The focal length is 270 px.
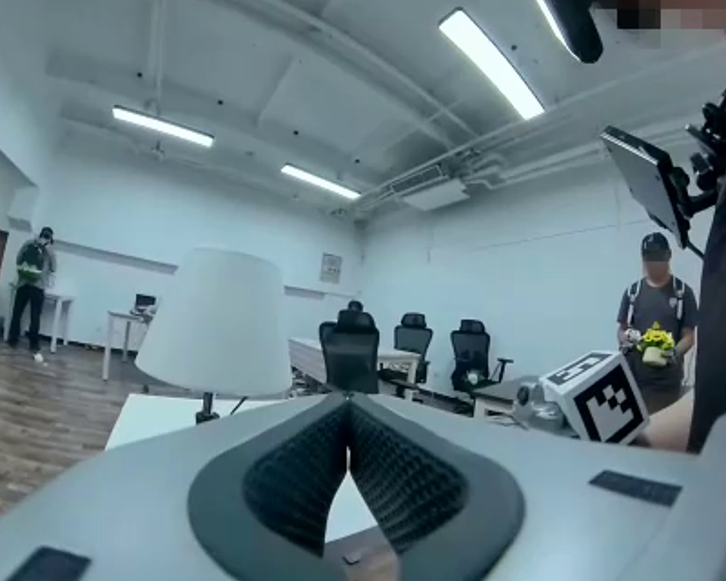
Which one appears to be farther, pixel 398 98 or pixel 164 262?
pixel 164 262

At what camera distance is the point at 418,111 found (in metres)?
2.837

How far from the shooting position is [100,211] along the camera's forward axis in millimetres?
2925

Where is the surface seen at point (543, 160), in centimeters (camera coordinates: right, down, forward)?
(214.0, -145.8, 268.9)

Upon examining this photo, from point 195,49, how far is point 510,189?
4358 millimetres

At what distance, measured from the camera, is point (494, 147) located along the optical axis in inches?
118.41

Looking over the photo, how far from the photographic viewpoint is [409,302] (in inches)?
189.98

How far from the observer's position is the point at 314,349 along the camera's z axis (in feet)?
9.210

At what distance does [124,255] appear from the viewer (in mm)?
3189

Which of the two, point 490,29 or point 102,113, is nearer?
point 490,29

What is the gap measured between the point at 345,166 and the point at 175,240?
295.6cm

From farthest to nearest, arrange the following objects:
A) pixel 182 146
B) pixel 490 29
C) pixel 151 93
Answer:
pixel 182 146, pixel 151 93, pixel 490 29

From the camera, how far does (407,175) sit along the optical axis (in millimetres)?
3708

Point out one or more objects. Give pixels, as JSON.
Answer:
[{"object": "white shade", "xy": [211, 320]}]

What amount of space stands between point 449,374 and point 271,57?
15.557ft

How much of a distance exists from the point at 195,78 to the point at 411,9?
2597mm

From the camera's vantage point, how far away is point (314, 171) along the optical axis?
3692mm

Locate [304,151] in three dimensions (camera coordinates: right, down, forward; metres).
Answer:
(-0.859, -2.046, 3.653)
